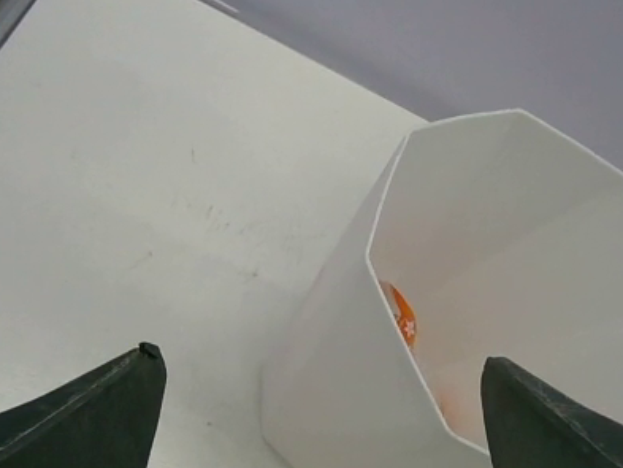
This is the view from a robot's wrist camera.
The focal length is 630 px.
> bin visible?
yep
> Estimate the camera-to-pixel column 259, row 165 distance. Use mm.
Estimated at 639mm.
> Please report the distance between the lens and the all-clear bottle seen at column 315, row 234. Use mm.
The camera can't see the all-clear bottle from here.
